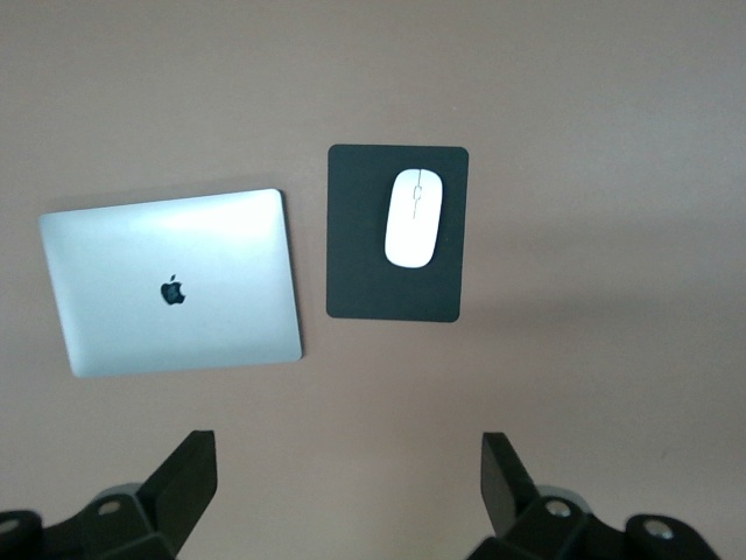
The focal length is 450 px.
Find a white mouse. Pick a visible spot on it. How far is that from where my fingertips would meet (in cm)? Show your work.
Where the fingertips would meet: pixel (348, 456), depth ≈ 16.4 cm
White mouse: pixel (413, 224), depth ≈ 52.0 cm
Ahead = object depth - fingertip depth = 52.0 - 16.4 = 35.6 cm
Right of the fingertips ≈ 5.2 cm
Down from the fingertips ≈ -13.2 cm
Total distance = √(ahead² + right² + down²) = √(35.6² + 5.2² + (-13.2)²) = 38.3 cm
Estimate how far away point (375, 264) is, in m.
0.551
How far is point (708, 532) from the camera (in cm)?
59.2
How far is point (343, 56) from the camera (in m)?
0.513
